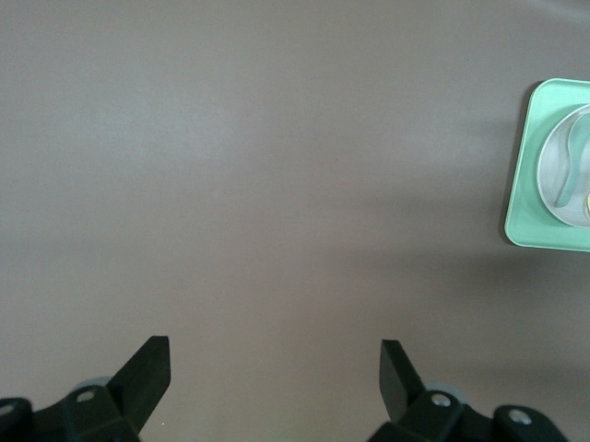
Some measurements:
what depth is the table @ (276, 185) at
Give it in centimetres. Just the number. 57.2
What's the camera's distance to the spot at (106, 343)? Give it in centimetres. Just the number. 61.2
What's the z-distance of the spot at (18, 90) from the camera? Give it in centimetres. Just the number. 53.7
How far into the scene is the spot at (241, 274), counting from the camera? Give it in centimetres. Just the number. 59.6
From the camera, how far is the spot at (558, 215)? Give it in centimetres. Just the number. 56.8
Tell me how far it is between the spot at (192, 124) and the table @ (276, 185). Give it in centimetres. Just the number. 16.0
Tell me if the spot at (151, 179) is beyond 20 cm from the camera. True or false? true
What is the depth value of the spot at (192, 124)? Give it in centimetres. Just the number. 55.3
